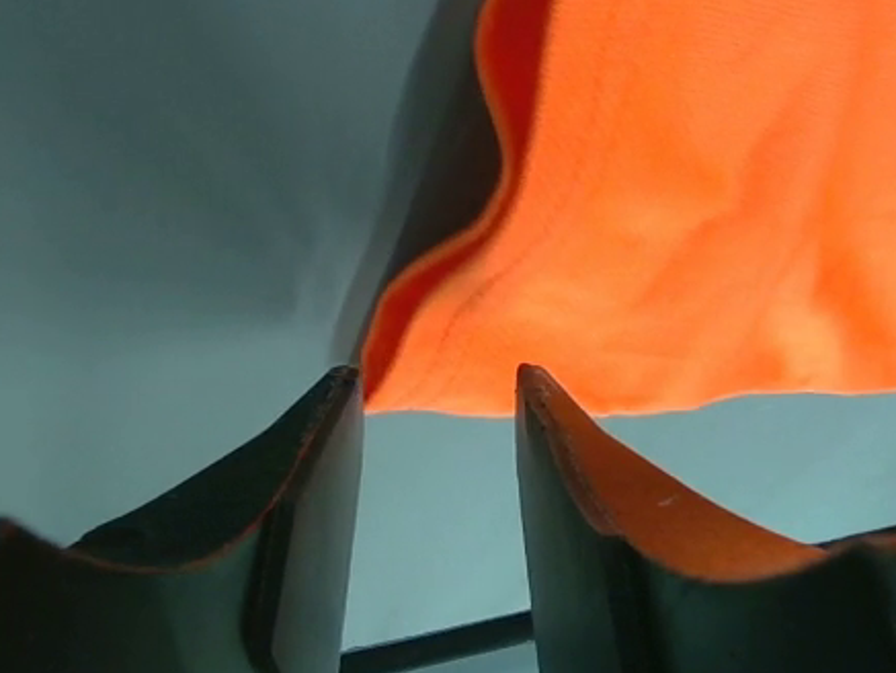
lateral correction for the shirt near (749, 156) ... right
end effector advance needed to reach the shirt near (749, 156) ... 3.0 centimetres
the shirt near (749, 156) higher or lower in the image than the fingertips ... higher
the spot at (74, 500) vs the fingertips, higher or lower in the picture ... lower
